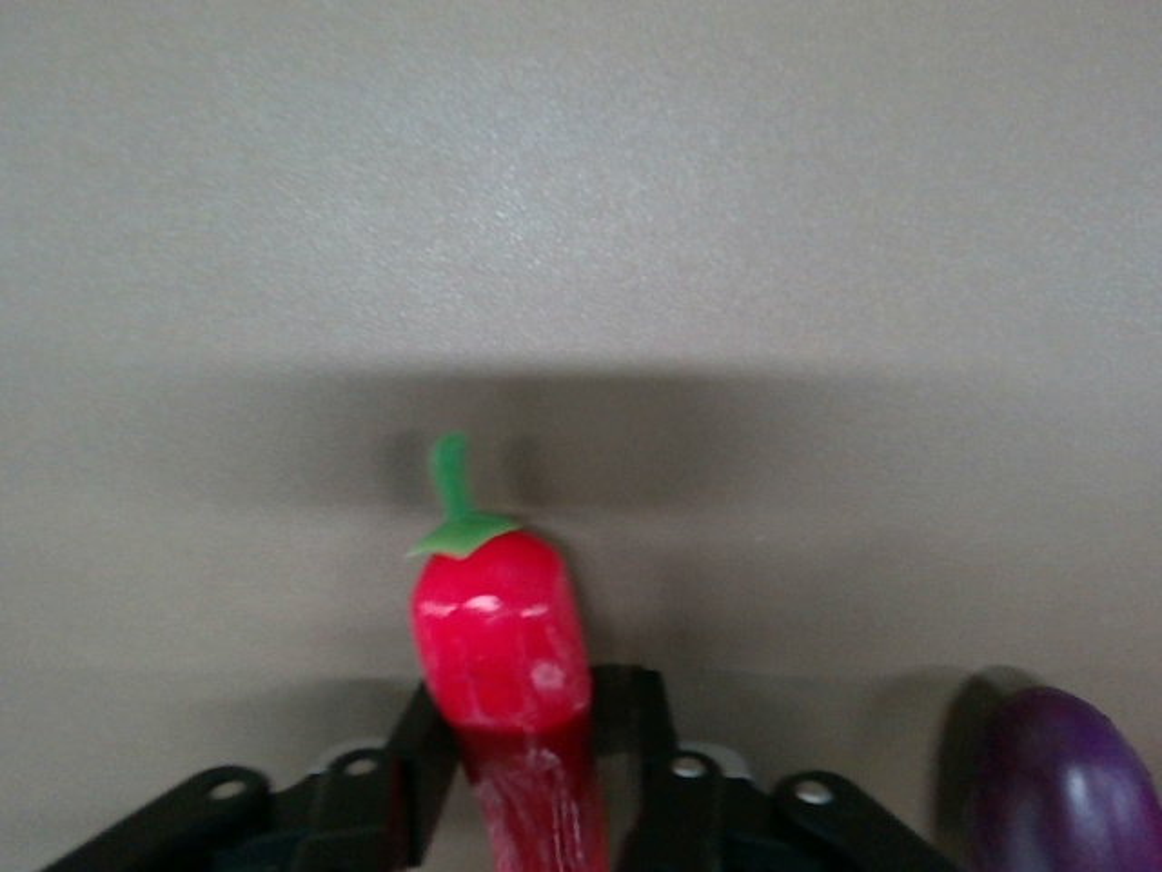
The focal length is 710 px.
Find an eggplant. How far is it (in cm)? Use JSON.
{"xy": [1063, 798], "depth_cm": 13.3}
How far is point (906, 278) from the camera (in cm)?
14.1
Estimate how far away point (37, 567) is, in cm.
14.7
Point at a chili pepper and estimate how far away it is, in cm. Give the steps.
Location: (494, 613)
Endpoints: (426, 678), (581, 639)
Apparent span = √((581 - 426)² + (678 - 639)²) = 160 px
Real span ≈ 2.9 cm
Distance from the camera = focal length · real span / apparent span = 710 · 2.9 / 160 = 12.9 cm
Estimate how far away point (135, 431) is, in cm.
14.3
